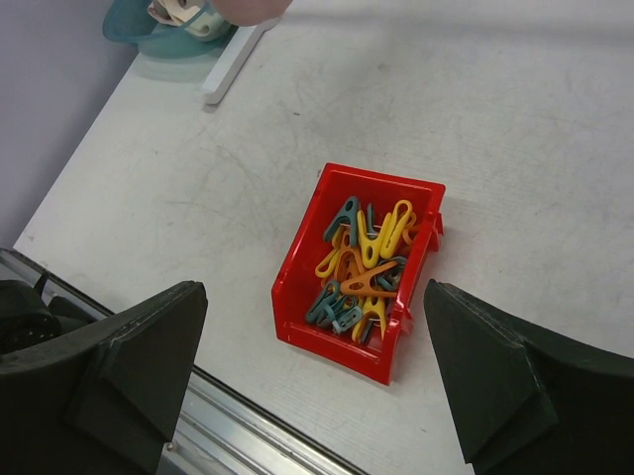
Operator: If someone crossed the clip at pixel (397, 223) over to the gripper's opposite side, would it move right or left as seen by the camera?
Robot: Left.
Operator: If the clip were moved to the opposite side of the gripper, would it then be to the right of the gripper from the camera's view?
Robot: No.
